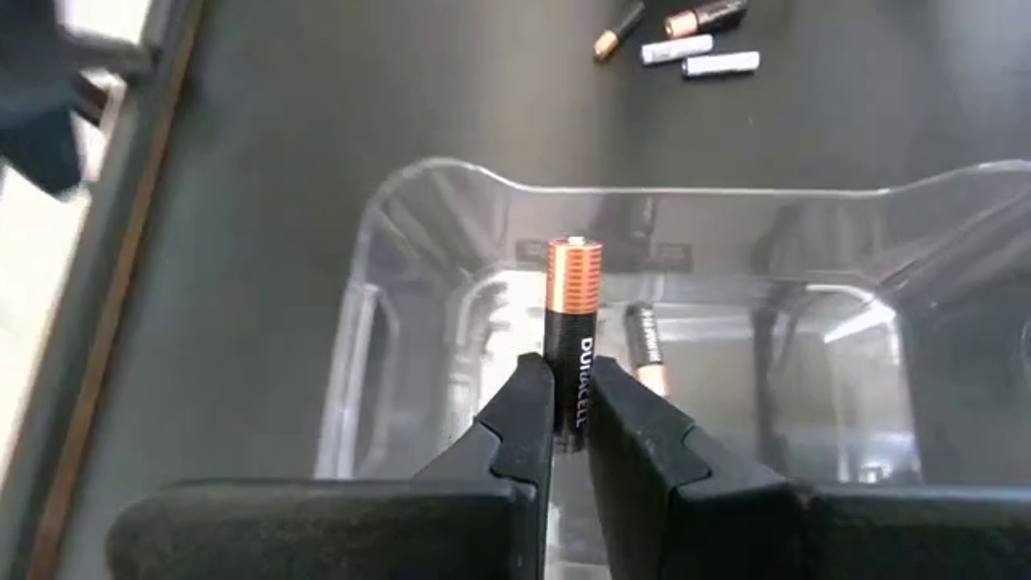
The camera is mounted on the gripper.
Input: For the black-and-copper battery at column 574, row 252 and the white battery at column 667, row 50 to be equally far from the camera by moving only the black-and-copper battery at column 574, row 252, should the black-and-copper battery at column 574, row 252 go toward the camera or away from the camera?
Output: away from the camera
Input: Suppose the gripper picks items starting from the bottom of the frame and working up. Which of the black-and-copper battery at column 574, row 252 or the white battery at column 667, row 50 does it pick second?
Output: the white battery
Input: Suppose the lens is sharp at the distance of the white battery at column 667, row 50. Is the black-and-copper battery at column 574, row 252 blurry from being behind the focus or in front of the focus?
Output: in front of the focus
